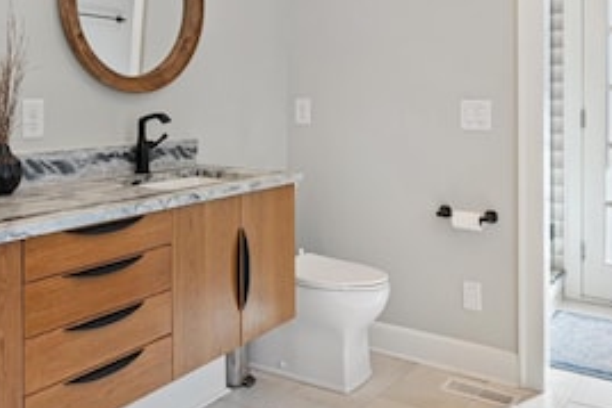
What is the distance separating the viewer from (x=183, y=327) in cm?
211

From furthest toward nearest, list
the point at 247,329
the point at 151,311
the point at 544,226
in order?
the point at 544,226, the point at 247,329, the point at 151,311

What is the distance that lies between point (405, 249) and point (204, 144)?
1042 millimetres

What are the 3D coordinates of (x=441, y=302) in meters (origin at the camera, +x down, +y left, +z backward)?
(0.41, -0.58, -3.14)

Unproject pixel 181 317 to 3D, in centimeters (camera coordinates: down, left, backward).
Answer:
(34, 39, -210)

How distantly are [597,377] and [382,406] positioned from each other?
0.99 m

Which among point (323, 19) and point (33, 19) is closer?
point (33, 19)

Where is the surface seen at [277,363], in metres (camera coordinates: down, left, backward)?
(0.67, 0.14, -3.03)

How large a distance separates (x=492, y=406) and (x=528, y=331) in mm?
347

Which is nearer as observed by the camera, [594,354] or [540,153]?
[540,153]

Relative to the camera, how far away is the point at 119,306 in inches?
73.0

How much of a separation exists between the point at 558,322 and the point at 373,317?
53.8 inches

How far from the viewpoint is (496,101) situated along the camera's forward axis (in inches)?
113

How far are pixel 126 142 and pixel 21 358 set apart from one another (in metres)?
1.08

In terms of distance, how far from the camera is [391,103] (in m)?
3.11

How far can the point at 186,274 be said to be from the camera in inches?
82.5

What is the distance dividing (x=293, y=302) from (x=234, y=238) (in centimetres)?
50

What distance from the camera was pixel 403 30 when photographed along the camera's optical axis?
3.03m

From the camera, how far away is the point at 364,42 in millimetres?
3132

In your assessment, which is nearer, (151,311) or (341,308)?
(151,311)

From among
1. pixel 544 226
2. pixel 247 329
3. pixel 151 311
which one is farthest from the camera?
pixel 544 226

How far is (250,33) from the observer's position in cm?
309

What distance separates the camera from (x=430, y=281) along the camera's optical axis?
3152mm
